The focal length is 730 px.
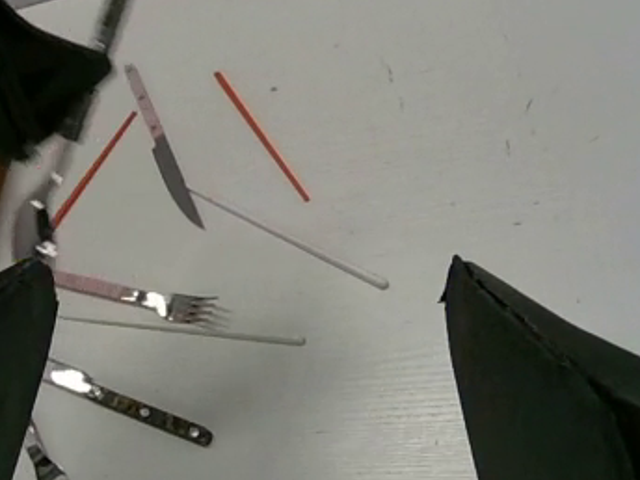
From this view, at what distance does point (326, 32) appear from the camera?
2.300 feet

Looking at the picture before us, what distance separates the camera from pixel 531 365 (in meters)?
0.10

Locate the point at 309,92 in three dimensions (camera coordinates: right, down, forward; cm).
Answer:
(-1.0, -13.8, 67.2)

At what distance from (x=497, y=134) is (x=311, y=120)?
165 mm

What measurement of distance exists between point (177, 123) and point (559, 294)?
386 millimetres

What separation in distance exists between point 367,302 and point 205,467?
16.9 cm

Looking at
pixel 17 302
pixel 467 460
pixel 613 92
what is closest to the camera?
pixel 17 302

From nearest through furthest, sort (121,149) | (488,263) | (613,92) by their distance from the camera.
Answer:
(488,263) < (613,92) < (121,149)

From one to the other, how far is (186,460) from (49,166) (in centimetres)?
34.5

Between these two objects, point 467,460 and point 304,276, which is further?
point 304,276

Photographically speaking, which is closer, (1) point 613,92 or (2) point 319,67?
(1) point 613,92

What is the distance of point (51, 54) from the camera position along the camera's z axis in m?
0.37

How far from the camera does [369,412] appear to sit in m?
0.52

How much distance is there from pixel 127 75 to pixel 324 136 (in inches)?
9.78

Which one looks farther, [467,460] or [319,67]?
[319,67]

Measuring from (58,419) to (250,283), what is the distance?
0.19m

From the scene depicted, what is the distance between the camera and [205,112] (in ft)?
2.29

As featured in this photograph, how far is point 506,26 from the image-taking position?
64.3cm

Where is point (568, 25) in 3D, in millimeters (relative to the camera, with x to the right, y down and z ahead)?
(213, -185, 625)

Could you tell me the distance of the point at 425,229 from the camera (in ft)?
1.88

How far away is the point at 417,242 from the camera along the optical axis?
571 mm

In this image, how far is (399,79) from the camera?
2.132 feet

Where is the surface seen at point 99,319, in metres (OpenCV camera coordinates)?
(-0.189, 0.068, 0.621)
